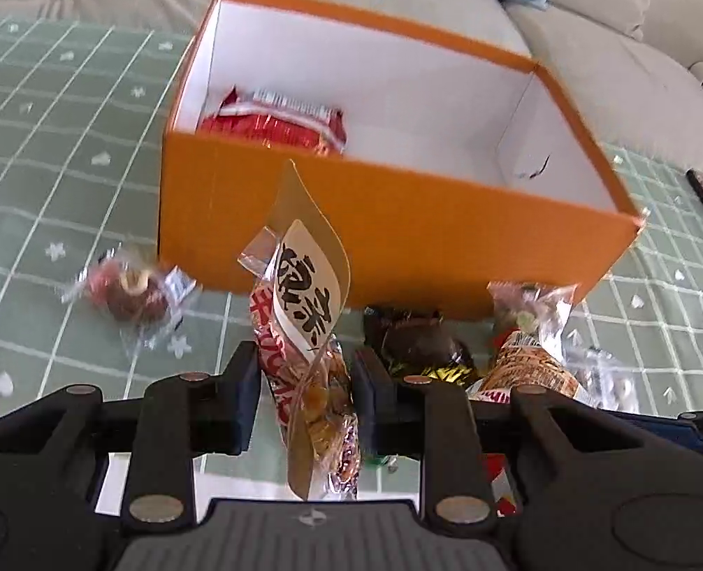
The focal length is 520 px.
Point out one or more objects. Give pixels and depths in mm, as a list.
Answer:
- orange box (379, 214): 274 mm
- tan label (309, 298): 145 mm
- red snack packet (274, 124): 397 mm

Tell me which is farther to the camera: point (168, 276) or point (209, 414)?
point (168, 276)

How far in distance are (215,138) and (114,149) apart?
7.42 inches

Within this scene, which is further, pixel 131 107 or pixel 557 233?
pixel 131 107

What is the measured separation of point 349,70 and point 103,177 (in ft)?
0.740

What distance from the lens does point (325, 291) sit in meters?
0.142

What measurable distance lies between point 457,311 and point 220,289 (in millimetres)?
157

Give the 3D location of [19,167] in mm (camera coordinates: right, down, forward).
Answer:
(-250, -85, 330)

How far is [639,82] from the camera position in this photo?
826 millimetres

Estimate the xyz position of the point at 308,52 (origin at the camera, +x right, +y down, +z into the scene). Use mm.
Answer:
(-34, -195, 409)

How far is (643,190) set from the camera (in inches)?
22.85

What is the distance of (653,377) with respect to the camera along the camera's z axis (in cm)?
38.2

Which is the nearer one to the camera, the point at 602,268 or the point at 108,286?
the point at 108,286

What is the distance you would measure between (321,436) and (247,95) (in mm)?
361

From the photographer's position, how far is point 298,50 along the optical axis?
0.406m

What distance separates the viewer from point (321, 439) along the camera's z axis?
0.471ft

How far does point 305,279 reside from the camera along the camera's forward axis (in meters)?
0.145

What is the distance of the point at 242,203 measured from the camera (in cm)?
26.1
